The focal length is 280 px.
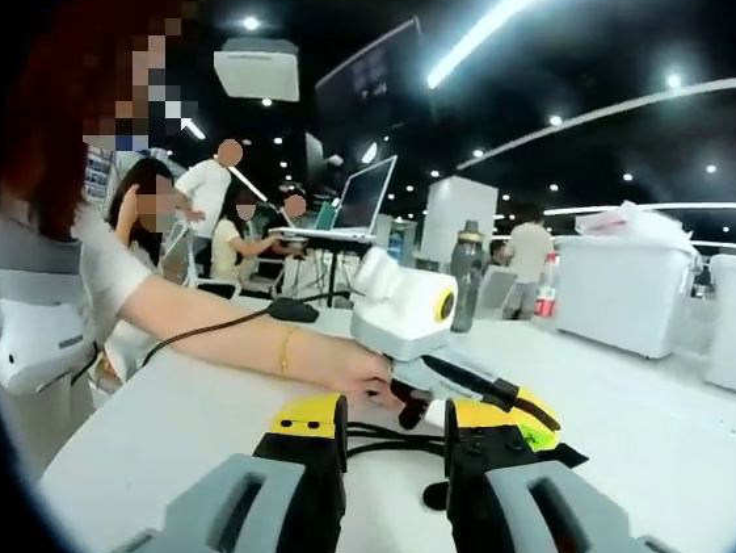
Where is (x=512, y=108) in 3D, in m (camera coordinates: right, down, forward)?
(1.648, -1.992, 2.510)

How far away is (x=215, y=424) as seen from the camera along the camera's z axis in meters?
0.166

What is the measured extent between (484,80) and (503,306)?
93.25 inches

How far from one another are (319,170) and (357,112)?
2.779 ft

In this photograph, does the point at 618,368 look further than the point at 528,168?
No

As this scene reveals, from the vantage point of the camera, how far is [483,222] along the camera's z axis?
4836mm

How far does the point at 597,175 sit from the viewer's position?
9.981 ft

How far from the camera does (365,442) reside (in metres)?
0.187

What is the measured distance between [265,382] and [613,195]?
559.5cm

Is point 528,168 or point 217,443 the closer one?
point 217,443

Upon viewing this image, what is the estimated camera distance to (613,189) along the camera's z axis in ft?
10.476

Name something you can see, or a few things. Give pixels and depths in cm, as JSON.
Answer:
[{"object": "laptop", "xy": [356, 212], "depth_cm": 87.2}, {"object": "dark bottle", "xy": [466, 276], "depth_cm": 56.9}]

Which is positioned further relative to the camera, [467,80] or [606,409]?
[467,80]

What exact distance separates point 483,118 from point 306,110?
95.42 inches

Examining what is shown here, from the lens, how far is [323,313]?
0.587m

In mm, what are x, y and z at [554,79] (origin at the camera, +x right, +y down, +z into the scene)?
(1778, -1963, 1758)

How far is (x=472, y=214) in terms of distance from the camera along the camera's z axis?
4.769 metres

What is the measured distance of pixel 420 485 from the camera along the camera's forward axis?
140 millimetres
